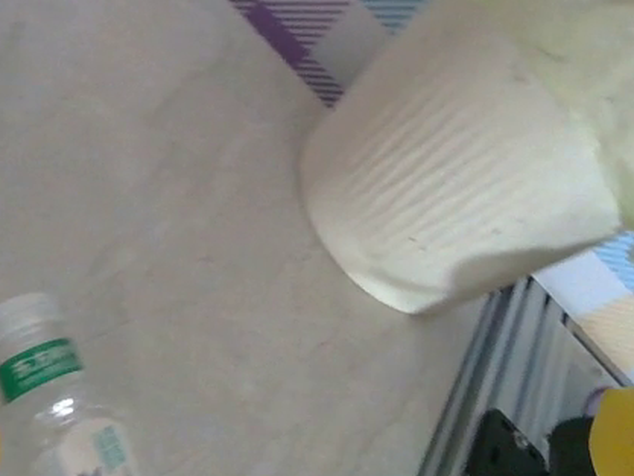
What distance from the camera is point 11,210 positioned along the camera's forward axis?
1.194 ft

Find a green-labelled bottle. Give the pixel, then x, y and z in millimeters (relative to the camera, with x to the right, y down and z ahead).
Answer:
(69, 438), at (-112, 91, 271)

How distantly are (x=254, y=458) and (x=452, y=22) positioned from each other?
303 mm

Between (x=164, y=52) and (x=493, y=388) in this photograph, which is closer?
(x=164, y=52)

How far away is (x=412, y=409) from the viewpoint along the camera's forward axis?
49.2 cm

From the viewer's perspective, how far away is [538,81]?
329mm

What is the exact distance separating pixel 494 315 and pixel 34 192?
1.491 ft

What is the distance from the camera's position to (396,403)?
1.583 feet

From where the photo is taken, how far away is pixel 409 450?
46.8cm

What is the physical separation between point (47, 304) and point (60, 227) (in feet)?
0.282

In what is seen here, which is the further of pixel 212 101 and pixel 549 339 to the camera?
pixel 549 339

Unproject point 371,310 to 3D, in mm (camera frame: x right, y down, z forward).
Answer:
(46, 61, 517)

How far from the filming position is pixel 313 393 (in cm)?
43.9

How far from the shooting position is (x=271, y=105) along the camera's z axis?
1.875 ft

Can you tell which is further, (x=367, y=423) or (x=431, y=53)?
(x=367, y=423)

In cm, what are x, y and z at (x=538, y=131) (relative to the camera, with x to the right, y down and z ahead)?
(12.5, -6.0, 33.9)

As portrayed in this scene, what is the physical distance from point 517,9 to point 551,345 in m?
0.433

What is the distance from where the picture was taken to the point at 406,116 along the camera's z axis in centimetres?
41.2
